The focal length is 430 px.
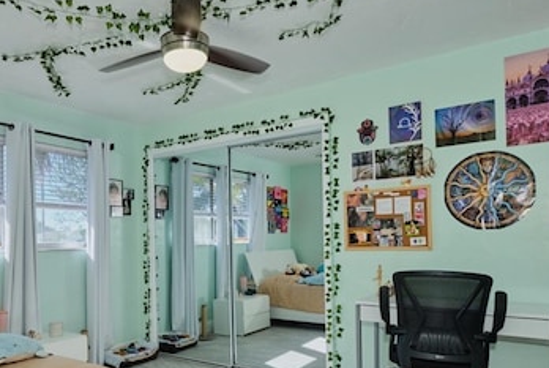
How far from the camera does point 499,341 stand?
3.07m

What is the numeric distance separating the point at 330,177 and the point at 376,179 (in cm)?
37

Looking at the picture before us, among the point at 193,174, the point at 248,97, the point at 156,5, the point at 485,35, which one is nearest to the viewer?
the point at 156,5

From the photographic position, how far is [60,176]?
13.5 ft

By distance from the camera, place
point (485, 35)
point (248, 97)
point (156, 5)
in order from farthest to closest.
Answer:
1. point (248, 97)
2. point (485, 35)
3. point (156, 5)

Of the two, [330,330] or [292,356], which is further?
[292,356]

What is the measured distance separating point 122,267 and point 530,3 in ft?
13.3

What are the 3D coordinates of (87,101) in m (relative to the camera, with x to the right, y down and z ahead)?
(-1.77, -0.76, 4.01)

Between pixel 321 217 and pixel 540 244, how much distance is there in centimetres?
159

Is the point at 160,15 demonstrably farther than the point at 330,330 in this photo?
No

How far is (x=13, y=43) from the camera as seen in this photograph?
2803 mm

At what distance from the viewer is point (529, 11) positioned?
2962 millimetres

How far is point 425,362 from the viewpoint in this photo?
262cm

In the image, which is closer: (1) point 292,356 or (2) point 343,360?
(2) point 343,360

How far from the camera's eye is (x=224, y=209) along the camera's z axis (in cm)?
454

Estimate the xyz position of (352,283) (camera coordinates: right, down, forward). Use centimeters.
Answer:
(62, 83, 360)

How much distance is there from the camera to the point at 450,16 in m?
2.93

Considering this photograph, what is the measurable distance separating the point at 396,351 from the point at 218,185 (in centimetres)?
277

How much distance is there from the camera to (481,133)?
3.31 meters

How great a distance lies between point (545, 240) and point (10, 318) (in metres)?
4.03

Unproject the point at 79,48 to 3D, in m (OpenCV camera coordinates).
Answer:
(-1.34, -0.91, 2.94)

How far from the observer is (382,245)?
3529 mm

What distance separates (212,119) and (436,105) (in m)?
2.07
